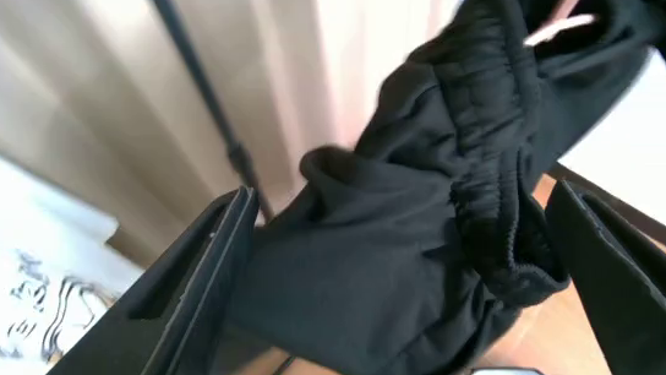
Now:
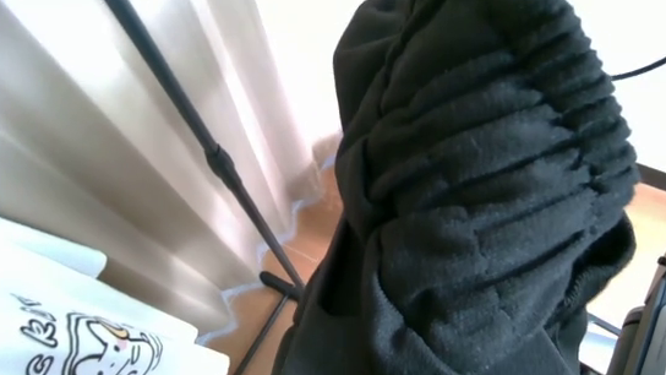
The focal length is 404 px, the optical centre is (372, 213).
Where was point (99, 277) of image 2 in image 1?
[109, 243]
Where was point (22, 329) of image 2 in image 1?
[13, 290]
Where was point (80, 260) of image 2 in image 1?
[90, 223]
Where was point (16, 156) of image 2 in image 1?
[50, 113]
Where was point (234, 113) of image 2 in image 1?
[272, 102]
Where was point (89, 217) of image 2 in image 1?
[111, 181]
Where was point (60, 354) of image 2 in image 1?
[45, 320]
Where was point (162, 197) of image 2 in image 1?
[184, 173]
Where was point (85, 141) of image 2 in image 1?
[117, 109]
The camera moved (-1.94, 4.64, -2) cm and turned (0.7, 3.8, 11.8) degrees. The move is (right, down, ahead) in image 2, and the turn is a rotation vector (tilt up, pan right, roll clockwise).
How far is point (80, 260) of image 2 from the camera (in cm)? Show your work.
Same point in image 1: (90, 223)
Lens distortion: small
Without the rotation = (90, 223) rotated by (-0.7, -3.8, -11.8) degrees = (57, 292)
Disparity in y = 292 - 260 = 32 px
Pixels from centre = 292 - 213 = 79 px
Depth = (focal length * move down - pixels from centre * move ahead) / disparity = (404 * 4.64 - 79 * (-2)) / 32 = (1874.56 - (-158)) / 32 = 2032.56 / 32 = 63.5 cm
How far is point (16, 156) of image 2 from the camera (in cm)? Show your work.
Same point in image 1: (50, 113)
Lens distortion: small
Without the rotation = (50, 113) rotated by (-0.7, -3.8, -11.8) degrees = (-10, 187)
Disparity in y = 187 - 156 = 31 px
Pixels from centre = 187 - 213 = -26 px
Depth = (focal length * move down - pixels from centre * move ahead) / disparity = (404 * 4.64 - (-26) * (-2)) / 31 = (1874.56 - 52) / 31 = 1822.56 / 31 = 58.8 cm
